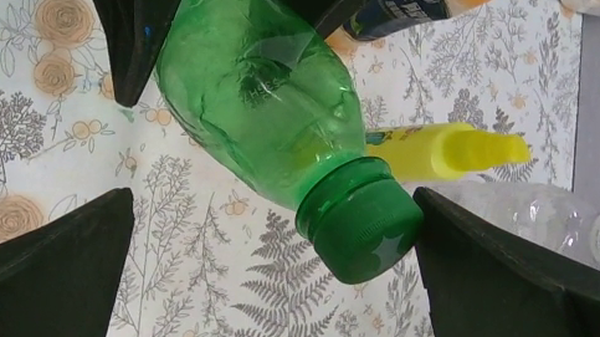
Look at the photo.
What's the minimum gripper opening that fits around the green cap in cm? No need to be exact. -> Roughly 3 cm
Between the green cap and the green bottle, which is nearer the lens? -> The green cap
